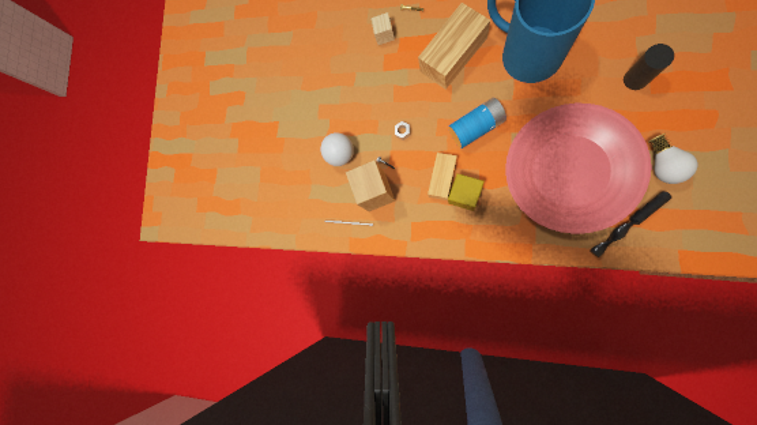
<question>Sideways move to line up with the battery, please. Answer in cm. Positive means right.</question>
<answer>+11.7</answer>
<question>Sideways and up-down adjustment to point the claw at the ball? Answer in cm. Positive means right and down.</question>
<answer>[-5.2, -2.7]</answer>
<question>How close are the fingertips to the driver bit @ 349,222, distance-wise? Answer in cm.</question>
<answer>30.9</answer>
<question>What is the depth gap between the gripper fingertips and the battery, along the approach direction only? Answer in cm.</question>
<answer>29.4</answer>
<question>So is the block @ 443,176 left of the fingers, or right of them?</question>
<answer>right</answer>
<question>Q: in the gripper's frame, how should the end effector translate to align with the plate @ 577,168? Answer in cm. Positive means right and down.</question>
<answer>[+23.6, -1.1]</answer>
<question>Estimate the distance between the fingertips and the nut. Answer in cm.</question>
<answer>34.7</answer>
